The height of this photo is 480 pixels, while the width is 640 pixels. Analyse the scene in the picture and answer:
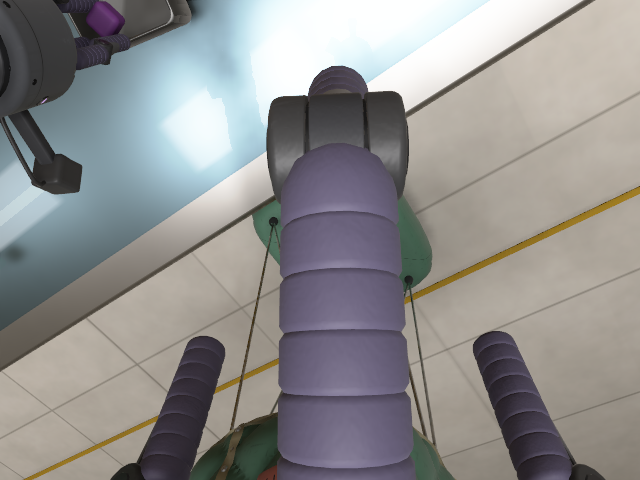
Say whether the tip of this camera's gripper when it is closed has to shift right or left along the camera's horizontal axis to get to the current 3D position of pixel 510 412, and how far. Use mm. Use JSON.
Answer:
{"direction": "right", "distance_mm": 46}

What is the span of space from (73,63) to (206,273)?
4.554ft

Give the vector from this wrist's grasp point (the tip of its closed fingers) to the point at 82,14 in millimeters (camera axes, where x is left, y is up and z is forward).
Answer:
(247, 240, 297)

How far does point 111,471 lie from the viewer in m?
2.276

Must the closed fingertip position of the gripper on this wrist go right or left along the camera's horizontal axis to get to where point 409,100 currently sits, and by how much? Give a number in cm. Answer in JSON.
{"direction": "right", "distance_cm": 9.8}

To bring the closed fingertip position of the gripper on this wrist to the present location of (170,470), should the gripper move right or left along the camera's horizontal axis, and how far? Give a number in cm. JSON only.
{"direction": "left", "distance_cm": 4.6}

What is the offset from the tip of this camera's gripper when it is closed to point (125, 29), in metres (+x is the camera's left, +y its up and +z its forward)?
(0.219, 0.242, 0.330)

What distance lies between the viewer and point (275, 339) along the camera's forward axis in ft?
5.780

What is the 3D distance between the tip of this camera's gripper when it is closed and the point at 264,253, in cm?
145.4

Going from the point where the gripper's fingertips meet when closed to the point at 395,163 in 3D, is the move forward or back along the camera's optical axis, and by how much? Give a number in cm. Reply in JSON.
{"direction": "back", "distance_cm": 8.4}

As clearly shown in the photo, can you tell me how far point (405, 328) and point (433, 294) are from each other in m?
0.190

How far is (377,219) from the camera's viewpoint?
4.4 centimetres

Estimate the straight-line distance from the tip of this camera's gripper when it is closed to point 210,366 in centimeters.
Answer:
5.2

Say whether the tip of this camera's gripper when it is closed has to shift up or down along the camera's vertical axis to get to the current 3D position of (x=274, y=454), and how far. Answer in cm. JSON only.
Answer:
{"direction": "down", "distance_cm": 25.5}

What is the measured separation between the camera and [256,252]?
1.571 meters

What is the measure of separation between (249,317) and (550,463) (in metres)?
1.668

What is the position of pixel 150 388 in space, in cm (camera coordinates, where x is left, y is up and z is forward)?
(77.8, -68.2, 195.2)

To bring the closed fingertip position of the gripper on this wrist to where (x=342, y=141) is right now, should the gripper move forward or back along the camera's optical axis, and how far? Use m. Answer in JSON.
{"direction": "back", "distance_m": 0.084}

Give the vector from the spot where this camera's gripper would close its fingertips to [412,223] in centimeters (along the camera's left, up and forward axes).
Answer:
(-27.5, 6.3, 116.6)

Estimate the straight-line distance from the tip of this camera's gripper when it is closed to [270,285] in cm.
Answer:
152.6
